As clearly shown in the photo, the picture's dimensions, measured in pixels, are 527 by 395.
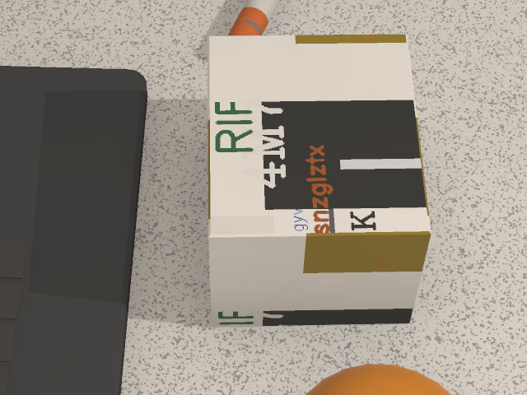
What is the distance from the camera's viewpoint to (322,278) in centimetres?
49.0

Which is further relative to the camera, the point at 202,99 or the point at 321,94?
the point at 202,99

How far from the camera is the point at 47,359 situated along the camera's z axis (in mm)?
498

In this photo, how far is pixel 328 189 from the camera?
47.4 cm

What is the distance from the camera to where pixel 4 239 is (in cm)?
52.9

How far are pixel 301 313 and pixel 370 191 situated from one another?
0.223 feet

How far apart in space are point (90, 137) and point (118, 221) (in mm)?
47

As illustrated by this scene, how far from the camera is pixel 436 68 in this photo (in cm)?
60.0

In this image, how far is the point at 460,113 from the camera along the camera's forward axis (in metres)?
0.585

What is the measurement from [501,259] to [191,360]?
5.52 inches

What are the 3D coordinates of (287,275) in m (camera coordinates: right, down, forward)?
(0.009, 0.030, 0.487)

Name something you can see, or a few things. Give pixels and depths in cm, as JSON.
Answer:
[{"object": "box", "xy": [314, 180], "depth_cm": 47.6}]

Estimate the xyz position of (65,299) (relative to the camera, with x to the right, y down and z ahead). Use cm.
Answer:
(-8.1, 4.1, 51.4)

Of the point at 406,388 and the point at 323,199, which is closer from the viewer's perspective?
the point at 406,388

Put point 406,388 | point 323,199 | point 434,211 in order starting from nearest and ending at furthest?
point 406,388, point 323,199, point 434,211

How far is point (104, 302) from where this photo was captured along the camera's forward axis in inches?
20.20

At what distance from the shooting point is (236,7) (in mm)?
620

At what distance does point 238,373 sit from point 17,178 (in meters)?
0.130
